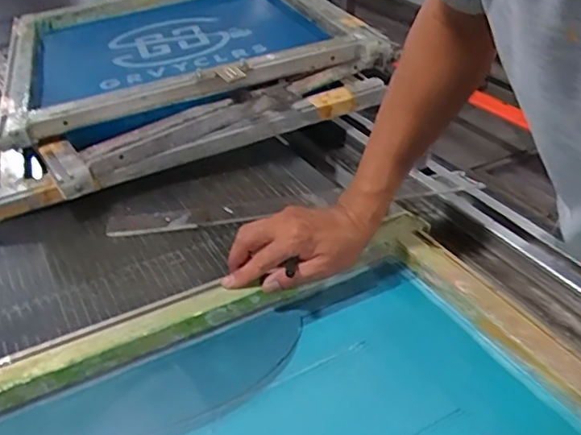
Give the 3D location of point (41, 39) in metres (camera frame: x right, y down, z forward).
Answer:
(-0.415, -0.296, 0.938)

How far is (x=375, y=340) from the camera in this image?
55.0 centimetres

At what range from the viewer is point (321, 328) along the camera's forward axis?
0.561 meters

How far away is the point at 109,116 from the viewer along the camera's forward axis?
0.762 m

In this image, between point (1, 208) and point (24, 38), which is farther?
point (24, 38)

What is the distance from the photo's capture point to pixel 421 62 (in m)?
0.545

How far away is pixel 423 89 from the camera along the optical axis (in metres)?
0.551

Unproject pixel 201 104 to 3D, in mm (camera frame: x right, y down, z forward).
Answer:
(-120, -153, 764)

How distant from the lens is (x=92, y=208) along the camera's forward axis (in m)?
0.734

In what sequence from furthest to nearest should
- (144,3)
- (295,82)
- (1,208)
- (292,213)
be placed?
1. (144,3)
2. (295,82)
3. (1,208)
4. (292,213)

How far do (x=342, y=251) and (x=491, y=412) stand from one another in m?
0.200

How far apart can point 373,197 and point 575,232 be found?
21.7 cm

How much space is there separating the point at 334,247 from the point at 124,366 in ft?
0.762

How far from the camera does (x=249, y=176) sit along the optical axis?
767 mm

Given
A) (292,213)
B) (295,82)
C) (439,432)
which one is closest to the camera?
(439,432)

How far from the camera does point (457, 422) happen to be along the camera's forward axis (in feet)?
1.567

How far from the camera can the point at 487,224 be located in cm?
64.6

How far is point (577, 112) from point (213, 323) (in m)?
0.374

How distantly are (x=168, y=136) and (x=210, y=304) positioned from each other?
0.885 feet

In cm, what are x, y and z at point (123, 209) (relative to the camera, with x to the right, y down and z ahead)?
(-21.2, -1.0, 71.8)

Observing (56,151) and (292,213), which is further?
(56,151)

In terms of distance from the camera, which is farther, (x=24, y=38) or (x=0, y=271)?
(x=24, y=38)

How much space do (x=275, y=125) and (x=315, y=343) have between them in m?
0.343
